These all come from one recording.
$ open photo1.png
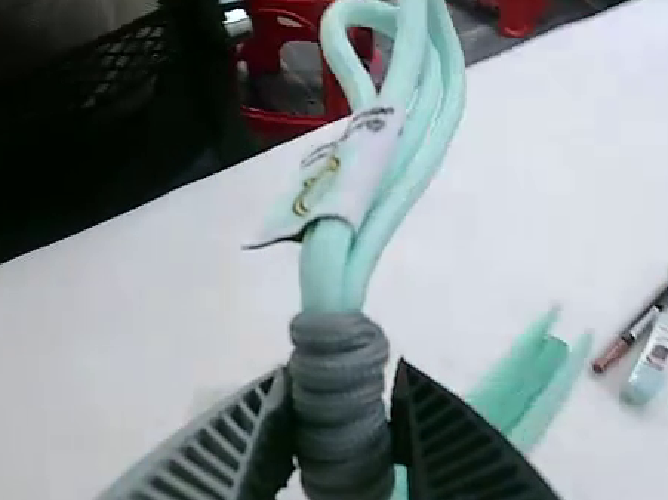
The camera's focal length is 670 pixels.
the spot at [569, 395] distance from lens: 410 millimeters
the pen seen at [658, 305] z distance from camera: 446 millimeters
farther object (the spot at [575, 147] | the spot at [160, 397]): The spot at [575, 147]
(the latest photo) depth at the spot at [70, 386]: 427 millimeters
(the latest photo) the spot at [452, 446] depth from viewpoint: 107 millimeters
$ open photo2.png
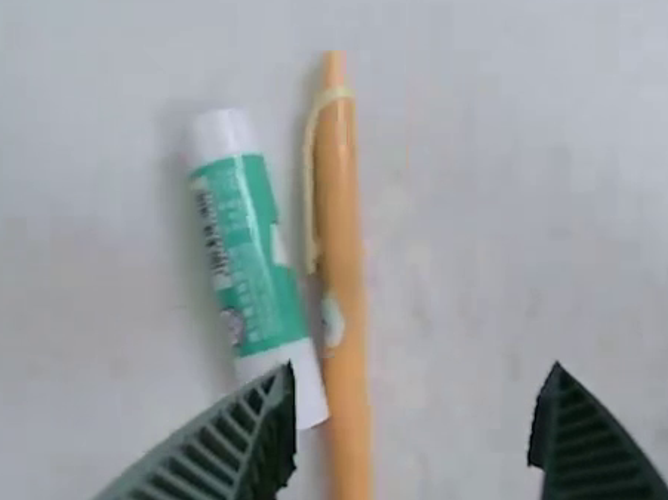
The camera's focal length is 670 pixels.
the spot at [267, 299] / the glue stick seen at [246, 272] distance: 9 millimeters
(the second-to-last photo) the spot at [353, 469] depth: 120 millimeters
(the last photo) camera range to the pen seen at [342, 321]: 183 millimeters
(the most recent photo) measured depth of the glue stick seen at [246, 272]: 168 millimeters
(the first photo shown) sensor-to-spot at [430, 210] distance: 515 millimeters
